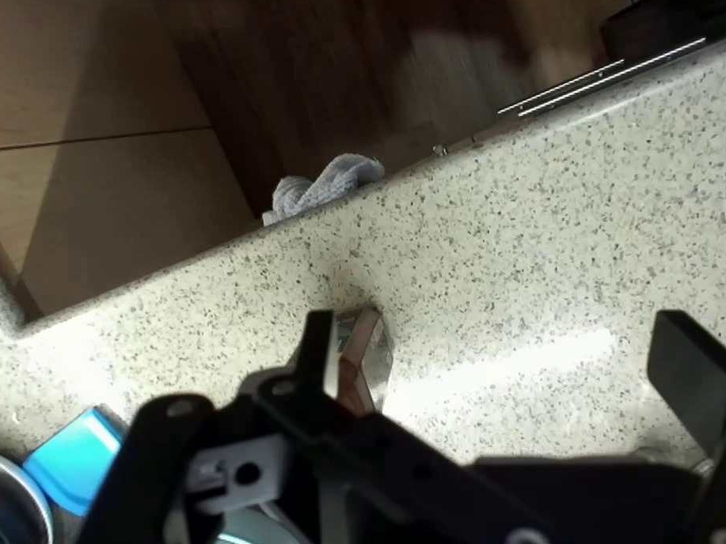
Which is farther out, the spot at pixel (58, 459) or the tea bottle at pixel (350, 375)?
The spot at pixel (58, 459) is further away.
Please identify which of the spot at pixel (325, 204) and the spot at pixel (327, 38) is nearest the camera.
The spot at pixel (325, 204).
Is the spot at pixel (175, 161) or is the spot at pixel (219, 168) the farther one from the camera?
The spot at pixel (219, 168) is further away.
How far is the spot at pixel (15, 421) from me, looking through this camera?
The depth is 0.594 m.
